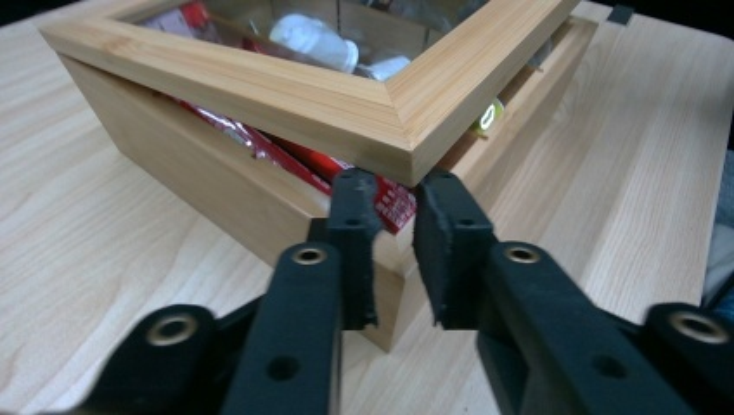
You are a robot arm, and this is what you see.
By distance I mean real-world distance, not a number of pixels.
The direct distance between the point at (494, 310) and the point at (341, 94) works out to 71mm.
The point at (341, 94) lies at roughly 109mm from the camera.
Seen from the camera, the point at (494, 310) lies at a depth of 75mm.
Looking at the point at (733, 253) and the point at (400, 346), what sits nearer the lens is the point at (400, 346).
The range from the camera to the point at (501, 54) is 128mm.
